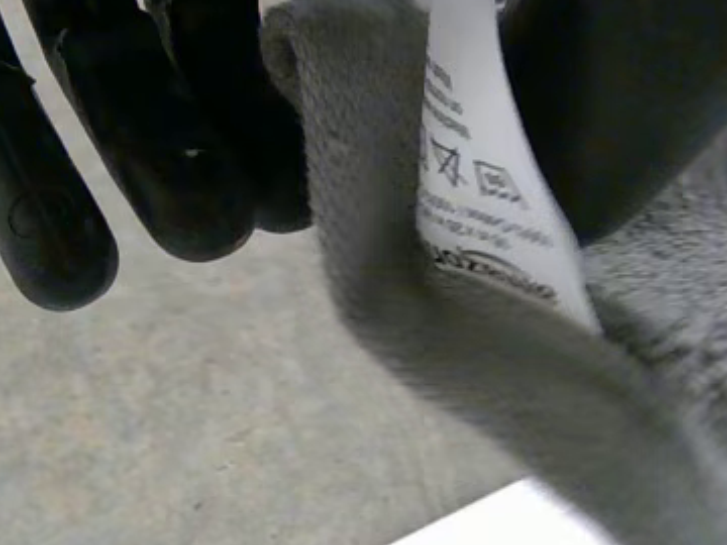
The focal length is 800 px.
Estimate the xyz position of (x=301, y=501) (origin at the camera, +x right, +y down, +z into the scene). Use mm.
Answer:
(-54, 200, 682)

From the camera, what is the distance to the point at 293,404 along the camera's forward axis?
2.257ft

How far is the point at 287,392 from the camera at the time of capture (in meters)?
0.687

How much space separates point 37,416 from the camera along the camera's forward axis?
59.8 cm

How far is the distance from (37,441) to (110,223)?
7.22 inches

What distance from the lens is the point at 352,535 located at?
69.8 cm

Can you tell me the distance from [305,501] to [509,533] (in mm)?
173

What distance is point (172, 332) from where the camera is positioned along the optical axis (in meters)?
0.650

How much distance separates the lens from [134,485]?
0.624 m

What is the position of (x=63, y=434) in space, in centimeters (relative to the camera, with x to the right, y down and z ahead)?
(-23.7, 12.9, 60.5)

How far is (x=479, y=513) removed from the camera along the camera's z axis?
72.0 centimetres

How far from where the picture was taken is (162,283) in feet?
2.134

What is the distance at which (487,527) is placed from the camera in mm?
688

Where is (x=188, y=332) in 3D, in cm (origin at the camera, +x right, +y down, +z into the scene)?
(-14.7, 5.0, 65.5)
